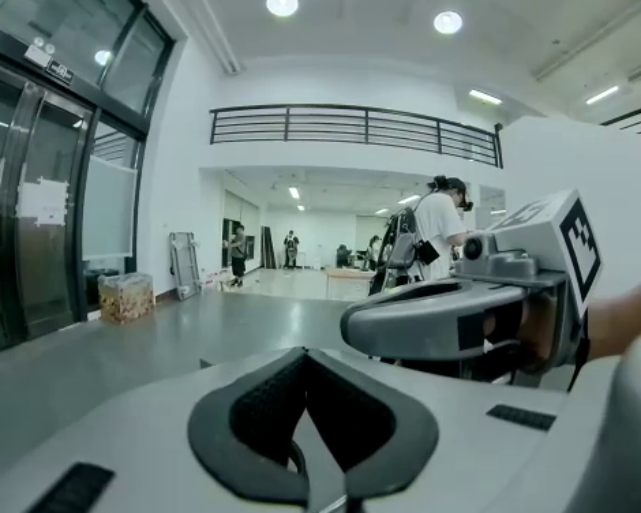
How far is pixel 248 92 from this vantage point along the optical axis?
3363 millimetres

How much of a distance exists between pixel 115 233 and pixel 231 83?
3770 millimetres

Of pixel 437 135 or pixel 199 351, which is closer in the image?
pixel 199 351

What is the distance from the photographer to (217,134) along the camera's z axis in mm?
3399

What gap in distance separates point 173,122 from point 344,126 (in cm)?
297.0

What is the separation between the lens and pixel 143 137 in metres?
2.17

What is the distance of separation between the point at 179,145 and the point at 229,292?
9.154 ft

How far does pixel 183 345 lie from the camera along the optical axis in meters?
1.70

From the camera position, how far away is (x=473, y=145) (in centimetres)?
352.2

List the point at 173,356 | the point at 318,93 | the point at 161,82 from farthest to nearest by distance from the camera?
the point at 318,93, the point at 161,82, the point at 173,356

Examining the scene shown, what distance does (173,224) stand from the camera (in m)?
2.89

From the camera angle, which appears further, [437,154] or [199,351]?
[437,154]

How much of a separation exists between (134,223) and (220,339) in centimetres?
213.9

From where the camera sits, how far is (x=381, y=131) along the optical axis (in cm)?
350.4

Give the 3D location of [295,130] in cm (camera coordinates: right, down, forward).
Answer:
(-44.3, -236.4, 345.8)

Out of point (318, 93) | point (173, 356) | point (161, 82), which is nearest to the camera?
point (173, 356)

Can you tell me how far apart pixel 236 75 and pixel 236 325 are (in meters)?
4.92

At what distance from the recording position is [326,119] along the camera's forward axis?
3.46 meters

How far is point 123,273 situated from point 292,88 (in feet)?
14.70

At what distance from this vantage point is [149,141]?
2194 mm

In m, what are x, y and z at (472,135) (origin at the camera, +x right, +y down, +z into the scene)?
(3.301, -2.527, 3.511)

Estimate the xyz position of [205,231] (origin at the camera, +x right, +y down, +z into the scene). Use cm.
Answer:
(-239.0, -51.8, 388.7)

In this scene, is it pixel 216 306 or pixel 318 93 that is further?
pixel 318 93
